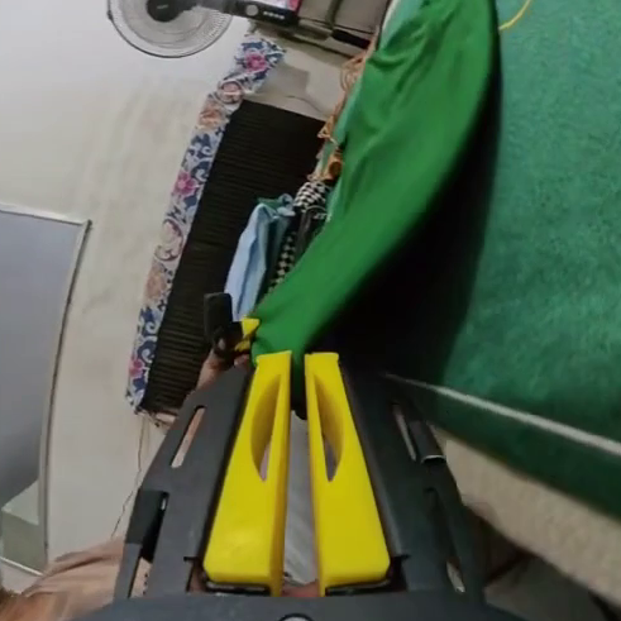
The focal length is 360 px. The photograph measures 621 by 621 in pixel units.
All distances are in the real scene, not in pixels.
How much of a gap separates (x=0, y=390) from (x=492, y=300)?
2387 mm

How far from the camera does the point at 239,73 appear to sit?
1.727 metres

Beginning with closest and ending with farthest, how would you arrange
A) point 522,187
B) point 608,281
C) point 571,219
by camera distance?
point 608,281 → point 571,219 → point 522,187

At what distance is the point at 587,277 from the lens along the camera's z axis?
15.1 cm

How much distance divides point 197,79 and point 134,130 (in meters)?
0.470

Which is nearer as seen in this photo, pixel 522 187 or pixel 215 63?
pixel 522 187

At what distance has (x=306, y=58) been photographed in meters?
1.945

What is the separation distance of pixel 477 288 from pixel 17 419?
235.3cm

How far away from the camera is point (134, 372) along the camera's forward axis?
5.149 feet

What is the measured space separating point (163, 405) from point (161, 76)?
6.113 ft

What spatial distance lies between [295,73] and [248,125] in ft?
1.859

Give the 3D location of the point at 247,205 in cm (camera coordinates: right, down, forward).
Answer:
(-30.1, -50.9, 167.5)

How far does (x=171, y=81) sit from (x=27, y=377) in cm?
187.2

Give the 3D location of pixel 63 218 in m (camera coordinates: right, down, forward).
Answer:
(-1.339, -0.547, 1.666)

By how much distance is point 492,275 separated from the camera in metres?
0.234

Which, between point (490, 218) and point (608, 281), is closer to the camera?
point (608, 281)

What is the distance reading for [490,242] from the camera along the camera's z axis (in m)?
0.246

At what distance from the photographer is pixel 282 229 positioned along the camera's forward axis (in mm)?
1017

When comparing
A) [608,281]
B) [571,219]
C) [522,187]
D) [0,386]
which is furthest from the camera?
[0,386]

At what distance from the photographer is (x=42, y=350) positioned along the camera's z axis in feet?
5.344

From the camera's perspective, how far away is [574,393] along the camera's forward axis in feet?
0.451

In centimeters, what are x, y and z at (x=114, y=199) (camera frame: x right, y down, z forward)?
(-104.5, -62.6, 172.6)

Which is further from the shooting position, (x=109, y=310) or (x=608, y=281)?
(x=109, y=310)
